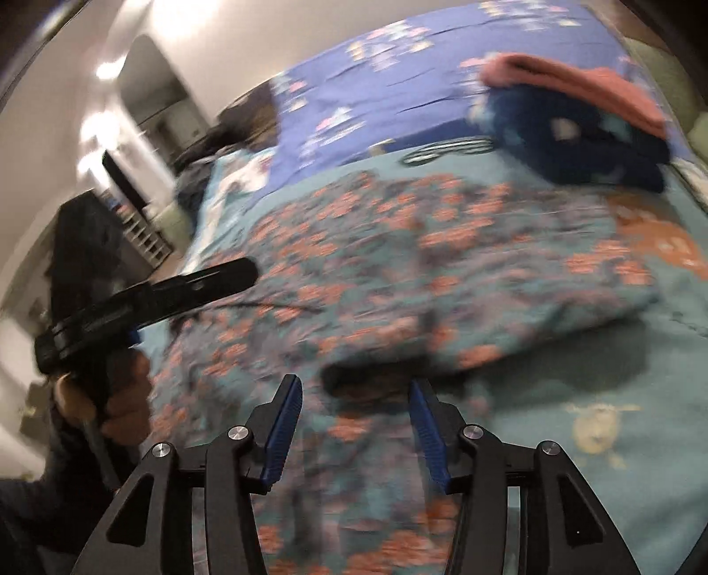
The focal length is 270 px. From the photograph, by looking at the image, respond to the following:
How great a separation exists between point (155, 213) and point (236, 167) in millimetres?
2213

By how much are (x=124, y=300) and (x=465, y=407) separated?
0.170m

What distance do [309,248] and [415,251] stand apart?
4.83 inches

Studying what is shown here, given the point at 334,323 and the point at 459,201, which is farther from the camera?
the point at 459,201

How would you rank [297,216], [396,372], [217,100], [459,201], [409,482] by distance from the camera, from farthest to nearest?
[217,100] > [297,216] > [459,201] > [396,372] > [409,482]

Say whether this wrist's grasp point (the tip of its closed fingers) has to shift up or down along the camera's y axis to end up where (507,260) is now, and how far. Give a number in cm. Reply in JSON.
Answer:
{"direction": "up", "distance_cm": 6.6}

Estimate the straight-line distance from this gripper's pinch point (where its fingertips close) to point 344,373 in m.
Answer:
0.023

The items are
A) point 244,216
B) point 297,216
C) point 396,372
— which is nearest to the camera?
point 396,372

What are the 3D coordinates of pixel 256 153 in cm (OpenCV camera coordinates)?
(-46.5, -74.5, 106.8)

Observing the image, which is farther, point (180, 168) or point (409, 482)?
point (180, 168)

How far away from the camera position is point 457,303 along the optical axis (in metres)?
0.140

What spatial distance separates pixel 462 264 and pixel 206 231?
3.681ft

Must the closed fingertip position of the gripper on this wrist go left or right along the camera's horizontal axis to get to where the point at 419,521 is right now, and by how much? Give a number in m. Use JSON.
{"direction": "right", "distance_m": 0.026}

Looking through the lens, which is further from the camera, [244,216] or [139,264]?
[139,264]

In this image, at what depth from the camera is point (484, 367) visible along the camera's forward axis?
0.402ft

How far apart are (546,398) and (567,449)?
2.8cm

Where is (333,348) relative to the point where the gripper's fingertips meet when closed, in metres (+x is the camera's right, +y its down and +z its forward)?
(-0.015, -0.014, 0.037)

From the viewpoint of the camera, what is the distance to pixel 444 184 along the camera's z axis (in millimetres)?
241

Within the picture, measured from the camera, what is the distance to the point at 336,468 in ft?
0.391

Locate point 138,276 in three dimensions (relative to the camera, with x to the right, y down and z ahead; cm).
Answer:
(-341.6, -54.8, 327.1)

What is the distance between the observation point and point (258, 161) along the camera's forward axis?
3.379 ft

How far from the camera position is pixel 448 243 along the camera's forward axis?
7.29 inches

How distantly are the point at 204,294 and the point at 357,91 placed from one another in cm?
103.1

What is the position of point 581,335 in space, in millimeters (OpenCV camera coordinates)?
(117, 13, 105)

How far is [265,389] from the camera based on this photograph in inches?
6.45

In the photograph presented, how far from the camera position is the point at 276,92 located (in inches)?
37.08

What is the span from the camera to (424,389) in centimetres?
10.1
